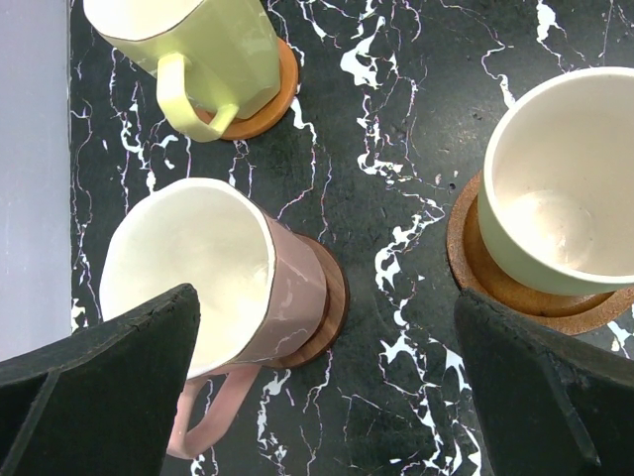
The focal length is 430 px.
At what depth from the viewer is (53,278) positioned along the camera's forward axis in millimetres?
355

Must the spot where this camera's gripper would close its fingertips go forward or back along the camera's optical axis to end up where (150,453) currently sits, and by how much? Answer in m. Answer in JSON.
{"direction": "back", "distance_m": 0.038}

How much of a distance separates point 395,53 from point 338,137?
7.3 centimetres

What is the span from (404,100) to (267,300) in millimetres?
191

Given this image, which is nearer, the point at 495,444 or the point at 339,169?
the point at 495,444

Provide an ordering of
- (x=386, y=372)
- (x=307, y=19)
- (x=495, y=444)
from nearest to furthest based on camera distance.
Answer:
(x=495, y=444) < (x=386, y=372) < (x=307, y=19)

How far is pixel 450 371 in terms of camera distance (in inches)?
9.79

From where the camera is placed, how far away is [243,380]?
232 mm

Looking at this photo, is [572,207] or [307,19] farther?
[307,19]

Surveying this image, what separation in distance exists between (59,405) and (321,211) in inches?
9.03

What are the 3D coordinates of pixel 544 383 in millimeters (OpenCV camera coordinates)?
(47, 30, 85)

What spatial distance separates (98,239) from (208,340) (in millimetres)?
188

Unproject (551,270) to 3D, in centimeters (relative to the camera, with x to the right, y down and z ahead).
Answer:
(8.4, 1.2, 14.9)

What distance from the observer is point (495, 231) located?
0.166 metres

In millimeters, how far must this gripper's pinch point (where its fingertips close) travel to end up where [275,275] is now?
29

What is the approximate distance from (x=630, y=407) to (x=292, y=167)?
0.267 m

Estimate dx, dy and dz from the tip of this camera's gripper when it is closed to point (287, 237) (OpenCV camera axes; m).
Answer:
(-0.017, -0.019, 0.061)

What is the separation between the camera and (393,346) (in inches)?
10.28

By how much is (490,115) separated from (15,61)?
0.411 metres

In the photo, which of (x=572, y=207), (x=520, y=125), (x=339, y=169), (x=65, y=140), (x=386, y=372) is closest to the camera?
(x=520, y=125)

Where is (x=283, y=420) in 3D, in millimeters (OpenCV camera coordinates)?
(-21, 116, 272)

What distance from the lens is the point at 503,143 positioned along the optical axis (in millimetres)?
169

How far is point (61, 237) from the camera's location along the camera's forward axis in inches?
14.09

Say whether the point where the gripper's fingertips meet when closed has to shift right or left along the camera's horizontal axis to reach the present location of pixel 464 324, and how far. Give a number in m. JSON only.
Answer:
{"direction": "right", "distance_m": 0.045}

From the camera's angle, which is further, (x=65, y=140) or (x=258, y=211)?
(x=65, y=140)

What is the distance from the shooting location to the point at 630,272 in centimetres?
16.4

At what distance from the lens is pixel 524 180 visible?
0.231m
